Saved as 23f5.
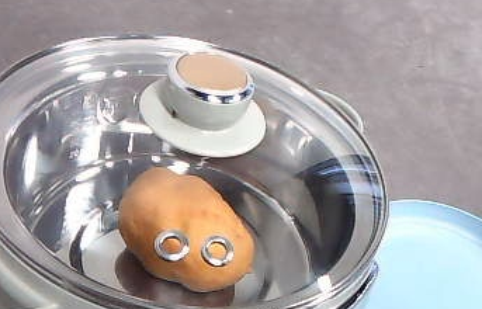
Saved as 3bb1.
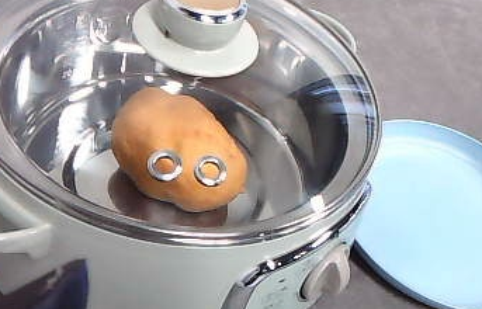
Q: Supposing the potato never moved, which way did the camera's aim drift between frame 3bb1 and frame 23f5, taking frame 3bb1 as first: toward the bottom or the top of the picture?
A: The top.
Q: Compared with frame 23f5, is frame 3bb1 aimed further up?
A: No.
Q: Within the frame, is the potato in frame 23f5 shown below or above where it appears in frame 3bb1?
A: Below.
